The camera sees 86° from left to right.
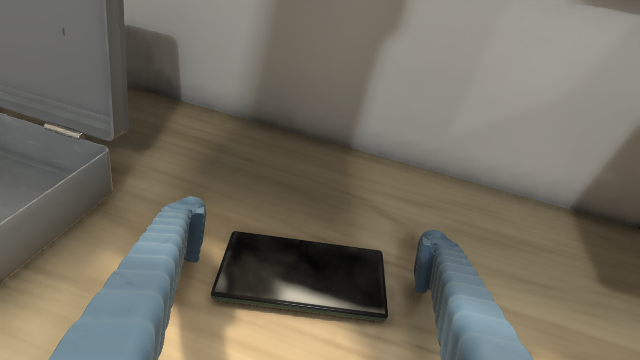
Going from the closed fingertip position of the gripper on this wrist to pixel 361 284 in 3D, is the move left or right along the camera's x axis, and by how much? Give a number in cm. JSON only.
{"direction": "right", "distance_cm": 4.3}

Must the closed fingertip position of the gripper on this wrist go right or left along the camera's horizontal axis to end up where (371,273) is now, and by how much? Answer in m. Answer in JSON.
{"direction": "right", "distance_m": 0.053}

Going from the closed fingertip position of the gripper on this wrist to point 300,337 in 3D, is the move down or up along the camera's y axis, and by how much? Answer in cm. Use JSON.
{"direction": "down", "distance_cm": 6.8}

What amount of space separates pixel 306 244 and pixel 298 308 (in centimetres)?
6.3

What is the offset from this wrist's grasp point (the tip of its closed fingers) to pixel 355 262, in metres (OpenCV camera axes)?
(0.040, 0.022, 0.014)

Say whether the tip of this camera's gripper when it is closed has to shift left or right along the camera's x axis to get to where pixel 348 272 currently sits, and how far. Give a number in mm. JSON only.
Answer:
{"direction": "right", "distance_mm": 33}

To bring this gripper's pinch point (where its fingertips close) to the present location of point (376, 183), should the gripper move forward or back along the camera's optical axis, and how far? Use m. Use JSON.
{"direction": "forward", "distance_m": 0.118}

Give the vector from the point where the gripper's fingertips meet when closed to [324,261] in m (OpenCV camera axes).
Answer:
(0.012, 0.021, 0.011)

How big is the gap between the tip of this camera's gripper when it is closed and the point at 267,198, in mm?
96

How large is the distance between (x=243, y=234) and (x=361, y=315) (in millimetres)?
128

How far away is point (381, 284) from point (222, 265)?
0.137 metres

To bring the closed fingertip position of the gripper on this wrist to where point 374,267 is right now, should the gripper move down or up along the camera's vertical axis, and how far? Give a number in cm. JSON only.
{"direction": "down", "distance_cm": 2.7}

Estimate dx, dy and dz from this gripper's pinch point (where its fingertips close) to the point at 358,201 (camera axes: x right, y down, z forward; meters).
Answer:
(0.051, -0.028, 0.090)

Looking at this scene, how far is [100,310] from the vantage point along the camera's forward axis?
104 millimetres

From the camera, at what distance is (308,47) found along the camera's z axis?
0.402m

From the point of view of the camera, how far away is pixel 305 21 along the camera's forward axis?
38.6 cm

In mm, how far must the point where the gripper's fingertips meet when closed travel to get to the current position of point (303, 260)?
22

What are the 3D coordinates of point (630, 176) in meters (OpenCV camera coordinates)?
(0.342, -0.004, 0.380)

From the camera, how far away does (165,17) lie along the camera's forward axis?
434 millimetres

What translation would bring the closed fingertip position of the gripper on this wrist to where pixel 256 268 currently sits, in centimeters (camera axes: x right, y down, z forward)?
(-4.7, 2.3, -0.3)
